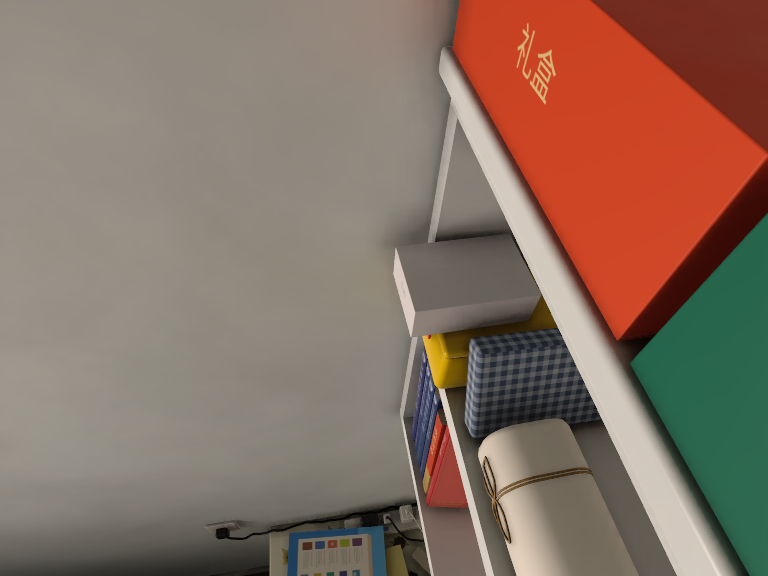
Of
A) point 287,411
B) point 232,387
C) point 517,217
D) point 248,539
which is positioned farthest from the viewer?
point 248,539

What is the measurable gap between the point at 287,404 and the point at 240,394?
0.297ft

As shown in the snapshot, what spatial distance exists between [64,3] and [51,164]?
139 millimetres

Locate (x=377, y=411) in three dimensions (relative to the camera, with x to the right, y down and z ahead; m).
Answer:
(-0.013, 0.240, 0.885)

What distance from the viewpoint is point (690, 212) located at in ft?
0.472

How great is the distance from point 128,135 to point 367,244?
25.3 cm

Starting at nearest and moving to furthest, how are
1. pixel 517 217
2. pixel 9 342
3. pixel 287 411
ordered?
pixel 517 217 → pixel 9 342 → pixel 287 411

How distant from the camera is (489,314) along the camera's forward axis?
461 millimetres

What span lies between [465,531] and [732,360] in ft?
2.371

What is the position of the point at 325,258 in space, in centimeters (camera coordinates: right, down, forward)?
(-6.8, -3.4, 52.8)

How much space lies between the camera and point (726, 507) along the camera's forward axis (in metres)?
0.141

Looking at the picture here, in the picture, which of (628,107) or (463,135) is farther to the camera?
(463,135)

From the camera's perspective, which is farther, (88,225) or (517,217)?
(88,225)

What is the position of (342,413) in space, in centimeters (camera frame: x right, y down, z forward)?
(-7.9, 23.9, 86.6)

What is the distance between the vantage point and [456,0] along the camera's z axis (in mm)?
337

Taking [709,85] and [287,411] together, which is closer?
[709,85]

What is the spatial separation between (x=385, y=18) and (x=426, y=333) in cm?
28.1

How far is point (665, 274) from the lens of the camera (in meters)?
0.157

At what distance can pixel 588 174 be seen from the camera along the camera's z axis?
19.5cm

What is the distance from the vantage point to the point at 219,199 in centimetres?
44.1

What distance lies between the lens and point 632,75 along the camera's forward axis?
0.536ft

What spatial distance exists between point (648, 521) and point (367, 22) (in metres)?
0.513

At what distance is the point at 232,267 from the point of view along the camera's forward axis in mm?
515
